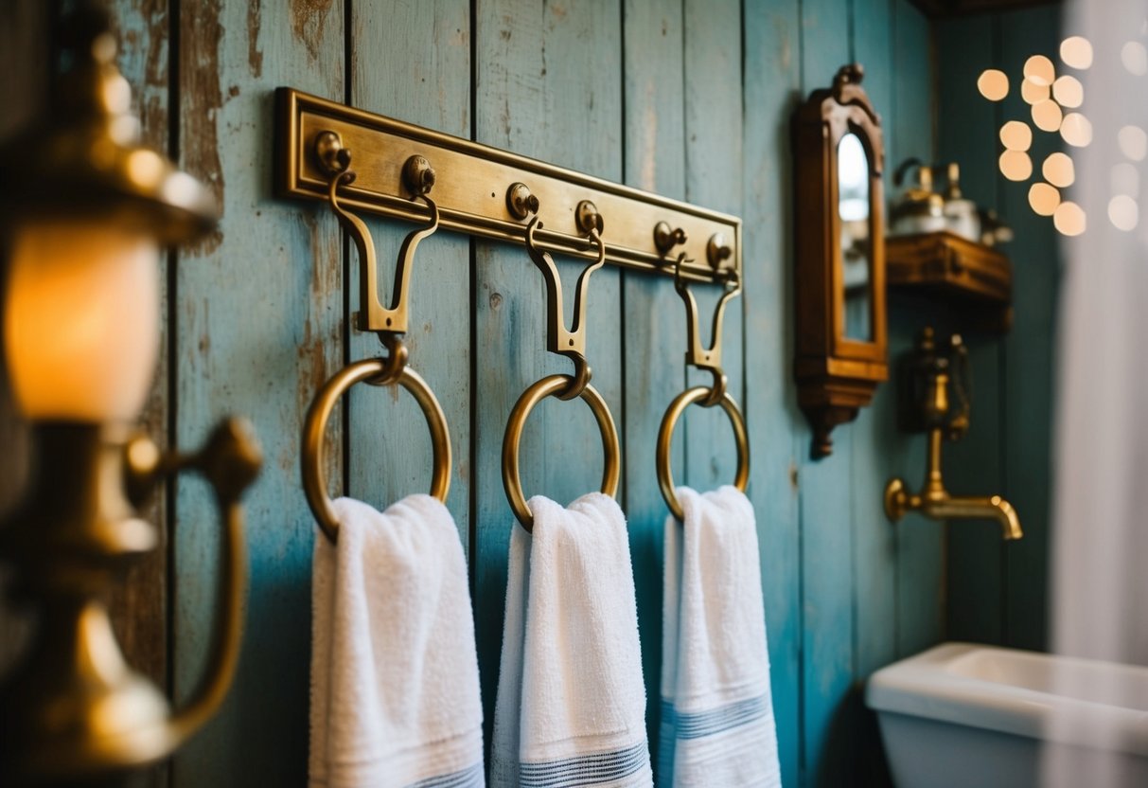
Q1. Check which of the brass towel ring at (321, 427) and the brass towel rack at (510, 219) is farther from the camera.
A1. the brass towel rack

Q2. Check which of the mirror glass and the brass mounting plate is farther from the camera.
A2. the mirror glass

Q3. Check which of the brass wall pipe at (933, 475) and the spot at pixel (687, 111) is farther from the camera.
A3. the brass wall pipe at (933, 475)

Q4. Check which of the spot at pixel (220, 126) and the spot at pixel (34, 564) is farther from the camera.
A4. the spot at pixel (220, 126)

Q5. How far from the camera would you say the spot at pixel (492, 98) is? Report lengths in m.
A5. 1.4 m

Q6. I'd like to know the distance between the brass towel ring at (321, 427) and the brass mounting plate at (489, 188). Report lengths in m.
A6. 0.3 m

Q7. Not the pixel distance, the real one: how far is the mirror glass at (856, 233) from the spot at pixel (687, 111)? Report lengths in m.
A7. 0.4 m

